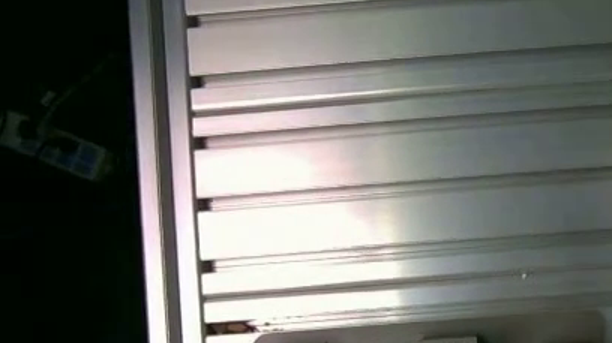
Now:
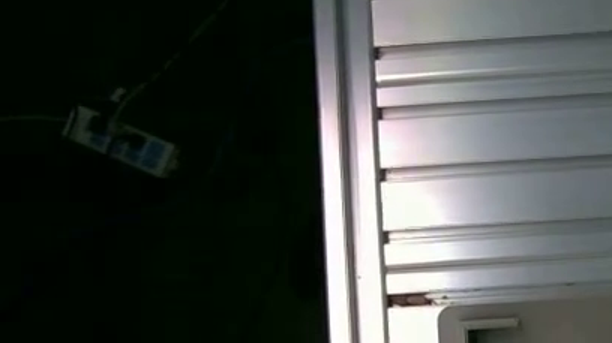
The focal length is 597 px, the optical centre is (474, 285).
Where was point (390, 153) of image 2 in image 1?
[208, 183]
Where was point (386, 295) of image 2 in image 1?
[204, 324]
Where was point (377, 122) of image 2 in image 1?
[194, 151]
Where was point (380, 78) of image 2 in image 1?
[196, 107]
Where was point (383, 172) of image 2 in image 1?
[201, 202]
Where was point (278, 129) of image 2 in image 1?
hidden
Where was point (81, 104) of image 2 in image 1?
[11, 108]
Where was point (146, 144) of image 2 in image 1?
[78, 148]
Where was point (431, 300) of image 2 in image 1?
[253, 327]
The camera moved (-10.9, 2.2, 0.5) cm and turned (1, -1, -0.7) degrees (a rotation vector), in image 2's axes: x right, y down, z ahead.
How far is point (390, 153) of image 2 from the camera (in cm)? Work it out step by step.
Match in image 1: (208, 183)
Lens distortion: small
Without the rotation = (208, 183) rotated by (-1, 1, 0.7) degrees = (222, 191)
Parallax in x = 222 - 390 = -168 px
Pixels from centre = 222 - 474 = -252 px
Depth = (focal length × move right - pixels from centre × move ahead) / parallax = (597 × (-10.9) - (-252) × 0.5) / (-168) = (-6507.3 - (-126)) / (-168) = -6381.3 / (-168) = 38.0 cm
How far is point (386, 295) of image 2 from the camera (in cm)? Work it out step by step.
Match in image 1: (204, 324)
Lens distortion: small
Without the rotation = (204, 324) rotated by (-1, 1, 0.7) degrees = (216, 331)
Parallax in x = 216 - 386 = -170 px
Pixels from centre = 216 - 474 = -258 px
Depth = (focal length × move right - pixels from centre × move ahead) / parallax = (597 × (-10.9) - (-258) × 0.5) / (-170) = (-6507.3 - (-129)) / (-170) = -6378.3 / (-170) = 37.5 cm
